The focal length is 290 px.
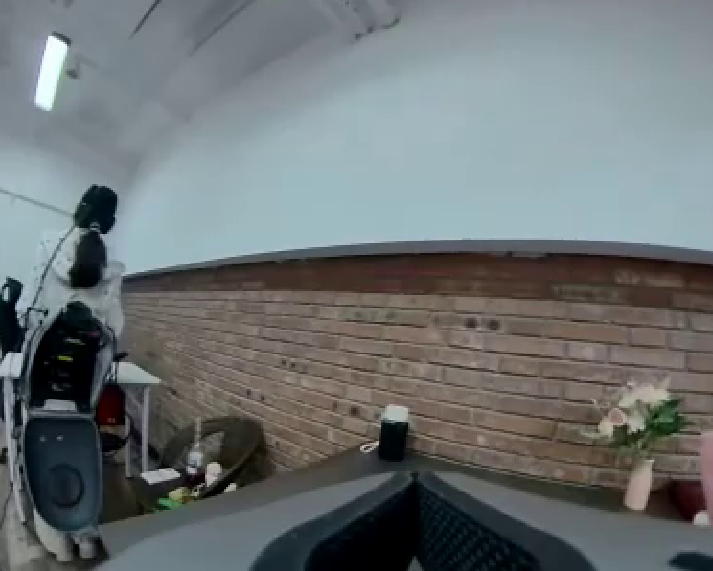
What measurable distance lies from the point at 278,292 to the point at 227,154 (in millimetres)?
1121

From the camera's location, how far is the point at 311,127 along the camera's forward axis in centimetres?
137.7

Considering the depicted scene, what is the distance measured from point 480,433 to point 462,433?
0.054 metres

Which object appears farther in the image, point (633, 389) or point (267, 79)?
point (267, 79)

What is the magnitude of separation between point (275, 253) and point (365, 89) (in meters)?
0.863

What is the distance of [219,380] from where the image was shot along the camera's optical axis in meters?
1.494

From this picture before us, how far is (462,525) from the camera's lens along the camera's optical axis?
0.203ft

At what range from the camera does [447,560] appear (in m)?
0.062

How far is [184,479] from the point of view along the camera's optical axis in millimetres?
1034

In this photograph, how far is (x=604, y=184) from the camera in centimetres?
60.3

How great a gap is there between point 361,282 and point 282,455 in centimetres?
81.5

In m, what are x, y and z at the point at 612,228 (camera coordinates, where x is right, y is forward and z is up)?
(0.644, 0.570, 0.171)

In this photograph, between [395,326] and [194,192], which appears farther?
[194,192]

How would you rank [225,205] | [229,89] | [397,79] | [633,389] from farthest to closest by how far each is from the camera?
[229,89] > [225,205] > [397,79] > [633,389]

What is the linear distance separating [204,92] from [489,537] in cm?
337.4

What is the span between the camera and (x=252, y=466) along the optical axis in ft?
3.963

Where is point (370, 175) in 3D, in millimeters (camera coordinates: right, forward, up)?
(46, 1064, 411)

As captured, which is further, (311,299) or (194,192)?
(194,192)

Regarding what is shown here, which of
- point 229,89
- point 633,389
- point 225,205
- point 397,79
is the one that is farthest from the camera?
point 229,89

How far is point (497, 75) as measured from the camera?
2.911ft

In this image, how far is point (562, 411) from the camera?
0.626m

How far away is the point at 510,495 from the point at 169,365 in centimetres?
219.1

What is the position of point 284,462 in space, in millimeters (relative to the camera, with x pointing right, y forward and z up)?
(-334, 1106, -748)
